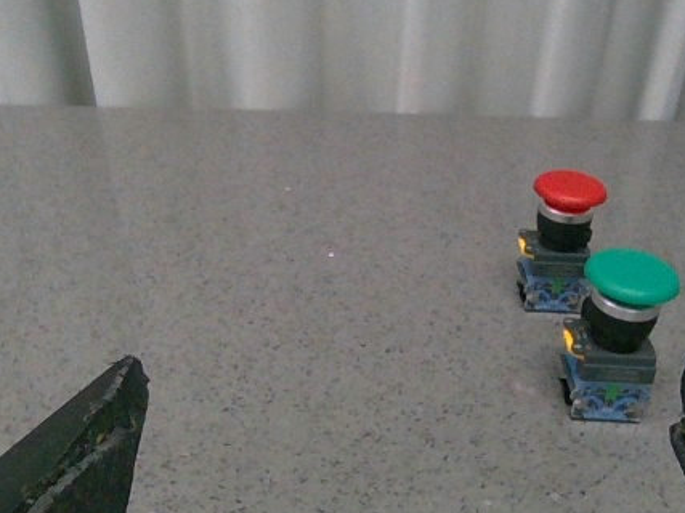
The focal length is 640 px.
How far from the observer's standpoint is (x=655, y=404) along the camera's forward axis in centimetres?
30.1

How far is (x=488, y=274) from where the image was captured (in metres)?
0.395

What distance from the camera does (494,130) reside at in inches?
24.25

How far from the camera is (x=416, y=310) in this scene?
363mm

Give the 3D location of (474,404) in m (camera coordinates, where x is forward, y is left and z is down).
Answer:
(0.300, -0.061, 0.069)

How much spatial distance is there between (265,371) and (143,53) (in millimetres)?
451

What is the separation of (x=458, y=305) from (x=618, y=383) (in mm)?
107

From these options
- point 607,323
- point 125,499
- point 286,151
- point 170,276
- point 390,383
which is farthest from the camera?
point 286,151

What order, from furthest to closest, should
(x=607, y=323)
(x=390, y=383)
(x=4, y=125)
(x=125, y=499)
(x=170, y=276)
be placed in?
(x=4, y=125) > (x=170, y=276) > (x=390, y=383) > (x=607, y=323) > (x=125, y=499)

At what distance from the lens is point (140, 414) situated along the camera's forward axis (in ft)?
0.324

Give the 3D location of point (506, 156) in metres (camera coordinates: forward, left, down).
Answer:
(0.563, -0.145, -0.089)

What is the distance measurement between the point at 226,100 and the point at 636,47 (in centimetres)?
42.6

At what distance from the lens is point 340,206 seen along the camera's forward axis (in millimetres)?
474

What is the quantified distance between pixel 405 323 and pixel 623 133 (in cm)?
38.8

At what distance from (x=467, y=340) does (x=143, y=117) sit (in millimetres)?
434

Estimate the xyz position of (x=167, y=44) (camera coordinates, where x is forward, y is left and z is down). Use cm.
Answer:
(64.7, 17.9, -21.8)

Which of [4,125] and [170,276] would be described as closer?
[170,276]

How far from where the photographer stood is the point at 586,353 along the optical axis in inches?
10.76

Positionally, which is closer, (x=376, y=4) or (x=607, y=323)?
(x=607, y=323)

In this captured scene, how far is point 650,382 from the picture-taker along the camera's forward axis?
277mm

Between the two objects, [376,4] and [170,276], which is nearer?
[170,276]

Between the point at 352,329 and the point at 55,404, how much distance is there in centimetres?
15.0

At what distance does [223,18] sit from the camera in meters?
0.631
